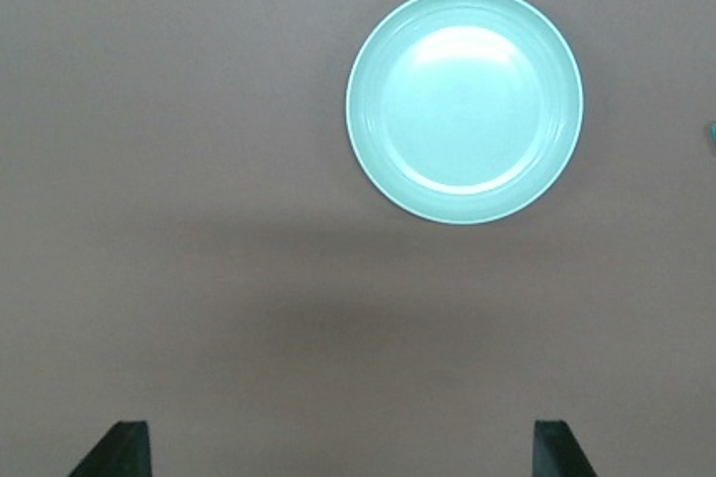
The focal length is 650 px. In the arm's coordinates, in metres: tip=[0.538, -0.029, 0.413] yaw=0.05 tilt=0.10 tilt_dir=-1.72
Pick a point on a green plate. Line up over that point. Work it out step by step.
Green plate: at (464, 91)
Spot straight below the gripper: (382, 174)
Error right in the picture ≈ 0.072 m
Error up in the picture ≈ 0.069 m
Picture right, in the arm's axes = (cos(yaw), sin(yaw)) = (cos(0.05), sin(0.05)) = (0.999, 0.050)
Picture up, in the arm's axes = (-sin(yaw), cos(yaw)) = (-0.050, 0.999)
Move = error right × picture right + error up × picture up = 0.072 × (0.999, 0.050) + 0.069 × (-0.050, 0.999) = (0.068, 0.073) m
Goal = tip + move = (0.538, -0.029) + (0.068, 0.073) = (0.606, 0.044) m
Length of the move = √(0.068² + 0.073²) = 0.100 m
Already lined up (within 0.02 m)? 0.100 ≥ 0.02, so no
